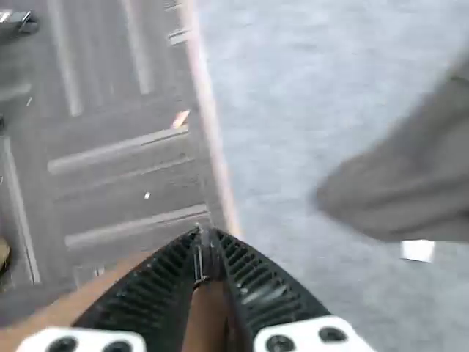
The physical width of the small white tag comes out to 1.3 cm.
In this image, the depth of the small white tag is roughly 21.5 cm.
The estimated length of the small white tag is 2.1 cm.
